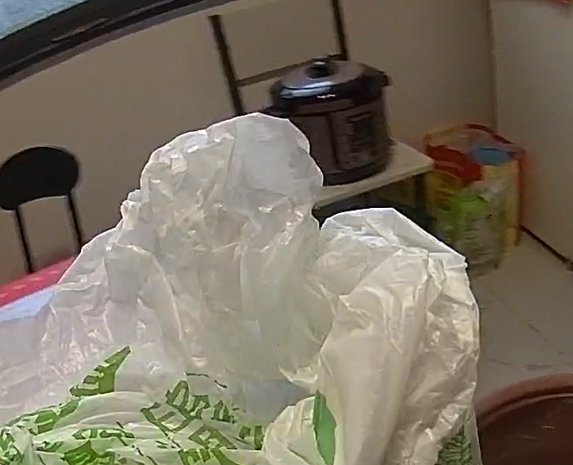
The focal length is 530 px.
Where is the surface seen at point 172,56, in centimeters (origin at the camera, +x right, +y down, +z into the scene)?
(-30.0, -48.0, 134.8)

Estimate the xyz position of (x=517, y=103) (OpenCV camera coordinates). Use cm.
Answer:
(68.3, -42.0, 147.8)

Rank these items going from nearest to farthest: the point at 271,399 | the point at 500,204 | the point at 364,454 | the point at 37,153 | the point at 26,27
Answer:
the point at 364,454
the point at 271,399
the point at 37,153
the point at 26,27
the point at 500,204

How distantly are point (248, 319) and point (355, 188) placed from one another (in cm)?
112.5

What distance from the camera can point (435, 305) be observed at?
0.113m

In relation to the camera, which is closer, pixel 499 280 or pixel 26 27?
pixel 26 27

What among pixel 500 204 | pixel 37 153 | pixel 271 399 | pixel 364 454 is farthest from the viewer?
pixel 500 204

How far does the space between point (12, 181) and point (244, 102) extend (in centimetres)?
68.0

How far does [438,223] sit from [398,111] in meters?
0.404

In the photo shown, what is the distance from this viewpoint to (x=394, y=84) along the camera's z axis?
1.602 meters

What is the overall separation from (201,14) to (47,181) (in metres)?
0.613

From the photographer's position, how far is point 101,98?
1.322 metres

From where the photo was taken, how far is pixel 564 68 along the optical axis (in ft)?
4.007

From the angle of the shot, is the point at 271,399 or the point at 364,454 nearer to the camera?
the point at 364,454

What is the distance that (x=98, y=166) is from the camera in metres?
1.398

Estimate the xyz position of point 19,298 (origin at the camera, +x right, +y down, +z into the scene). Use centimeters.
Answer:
(-32.7, 6.8, 58.9)

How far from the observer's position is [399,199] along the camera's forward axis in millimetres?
1499

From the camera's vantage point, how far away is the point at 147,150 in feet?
4.716

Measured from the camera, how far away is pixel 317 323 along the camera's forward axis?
0.422 ft

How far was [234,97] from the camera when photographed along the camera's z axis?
145.7 centimetres

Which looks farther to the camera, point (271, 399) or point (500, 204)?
point (500, 204)

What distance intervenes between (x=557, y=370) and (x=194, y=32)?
4.186ft
